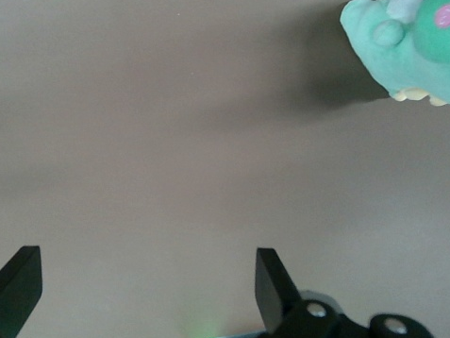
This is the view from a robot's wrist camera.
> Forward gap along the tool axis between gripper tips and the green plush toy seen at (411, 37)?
17.0 centimetres
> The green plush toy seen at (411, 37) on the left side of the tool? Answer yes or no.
no
